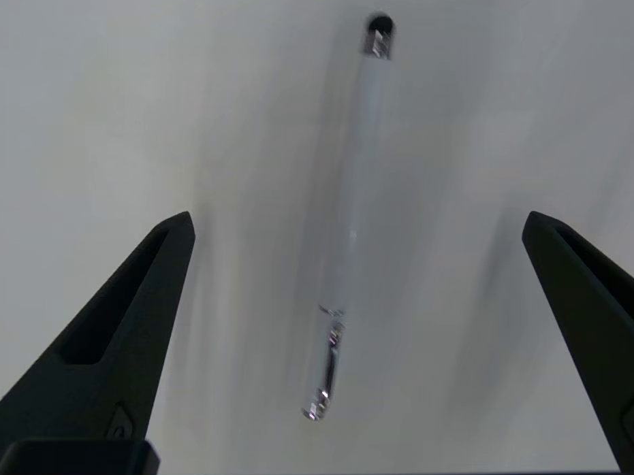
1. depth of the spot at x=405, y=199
Looks like 5.7 inches.
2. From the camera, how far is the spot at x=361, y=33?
It's roughly 5.0 inches from the lens.
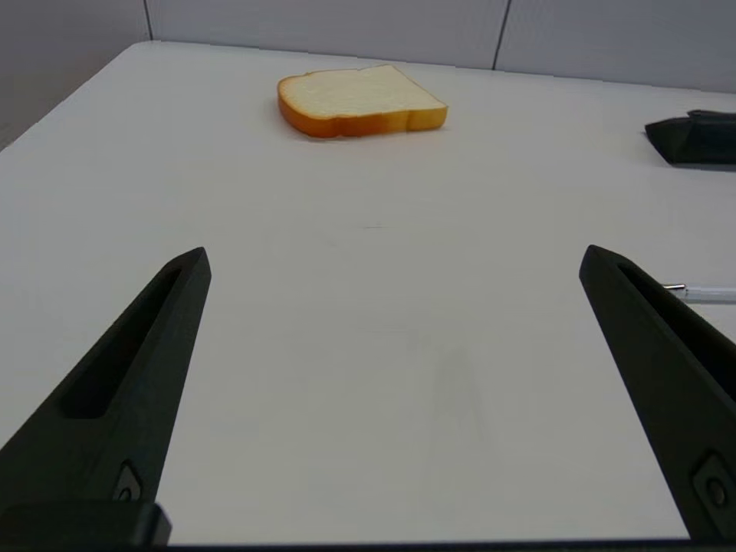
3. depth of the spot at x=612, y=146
Looks like 17.9 inches.
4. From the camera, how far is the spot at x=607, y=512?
It's roughly 7.6 inches from the lens.
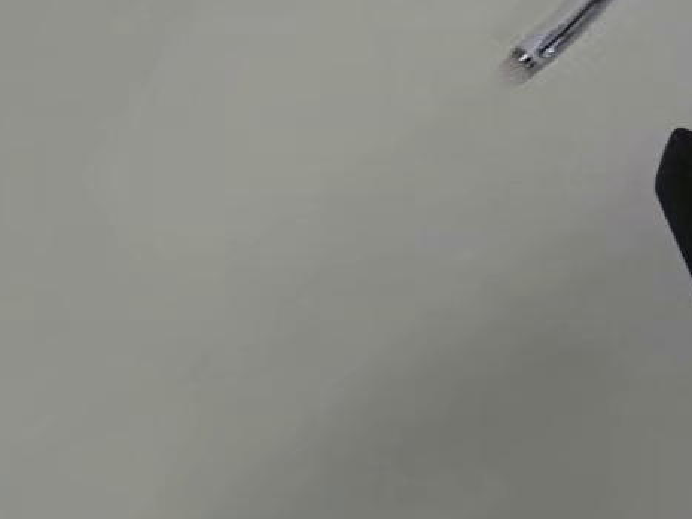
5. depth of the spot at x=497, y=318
Looks like 11.8 inches.
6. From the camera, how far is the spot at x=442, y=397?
It's roughly 12.0 inches from the lens.
